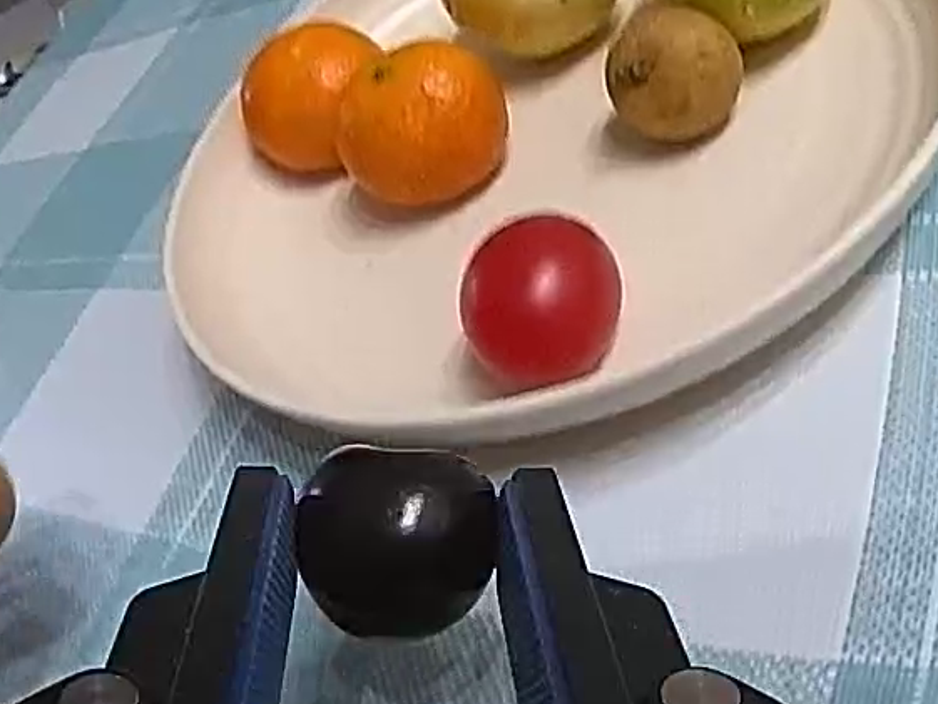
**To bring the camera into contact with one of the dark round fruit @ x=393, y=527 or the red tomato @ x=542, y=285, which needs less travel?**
The dark round fruit

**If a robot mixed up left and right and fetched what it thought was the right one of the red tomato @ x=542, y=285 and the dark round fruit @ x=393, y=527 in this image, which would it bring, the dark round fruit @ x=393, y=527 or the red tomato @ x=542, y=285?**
The dark round fruit

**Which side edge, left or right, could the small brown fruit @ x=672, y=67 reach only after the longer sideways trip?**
Left

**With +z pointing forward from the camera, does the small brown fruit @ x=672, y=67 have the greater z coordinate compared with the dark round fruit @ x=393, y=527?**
Yes

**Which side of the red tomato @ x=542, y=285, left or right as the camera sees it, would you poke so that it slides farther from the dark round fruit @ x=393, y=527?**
Left

